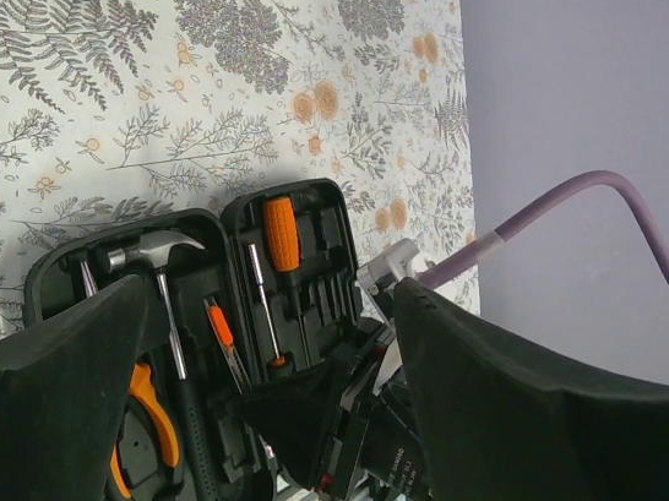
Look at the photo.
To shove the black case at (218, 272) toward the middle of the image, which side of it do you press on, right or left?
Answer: left
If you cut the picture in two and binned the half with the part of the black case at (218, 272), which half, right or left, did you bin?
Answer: left
